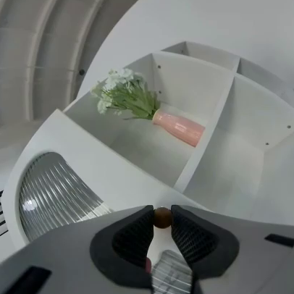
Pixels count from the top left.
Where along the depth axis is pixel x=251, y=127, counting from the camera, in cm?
around 32.3 cm

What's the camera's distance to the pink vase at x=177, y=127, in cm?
around 24.9 cm

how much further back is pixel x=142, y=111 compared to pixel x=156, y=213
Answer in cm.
around 16.9 cm

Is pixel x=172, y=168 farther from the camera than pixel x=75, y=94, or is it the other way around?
pixel x=75, y=94

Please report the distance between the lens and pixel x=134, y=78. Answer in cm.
around 27.3 cm

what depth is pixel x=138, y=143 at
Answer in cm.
around 45.0 cm

